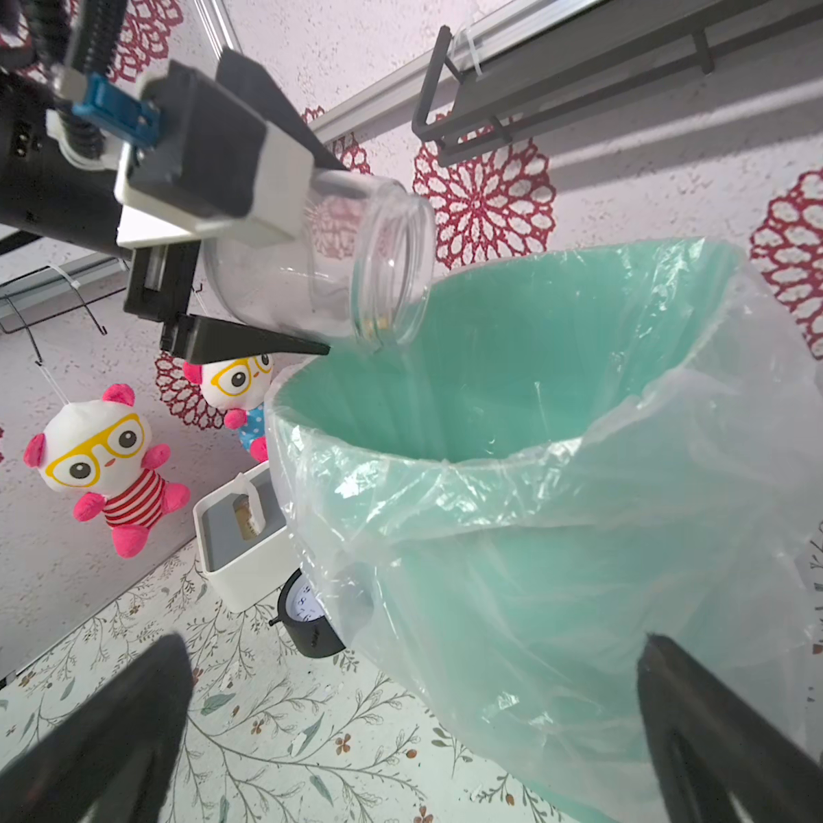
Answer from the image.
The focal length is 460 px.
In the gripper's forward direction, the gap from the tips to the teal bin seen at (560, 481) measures 44 millimetres.
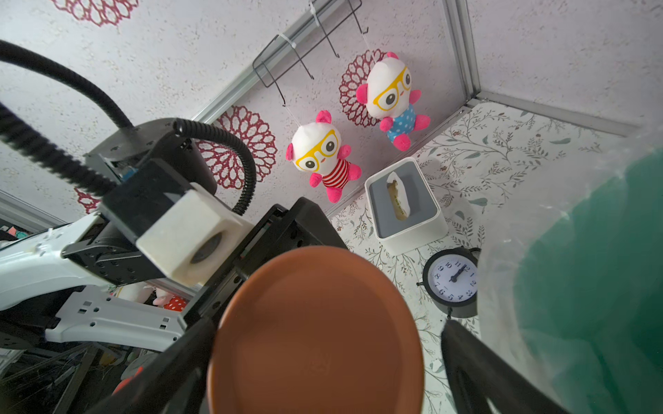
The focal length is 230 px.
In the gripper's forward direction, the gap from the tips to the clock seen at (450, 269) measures 221 millimetres.
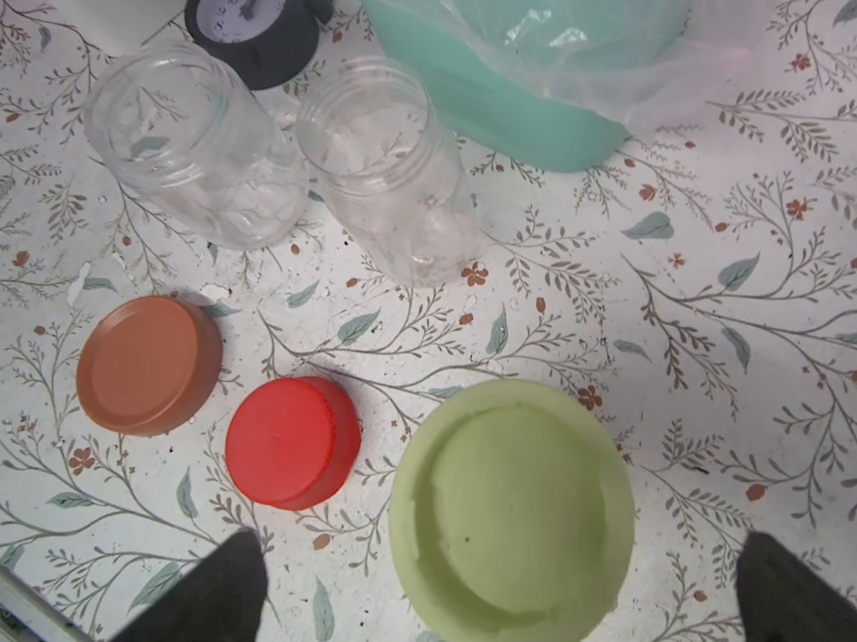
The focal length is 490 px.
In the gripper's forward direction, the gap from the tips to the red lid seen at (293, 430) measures 149 millimetres.
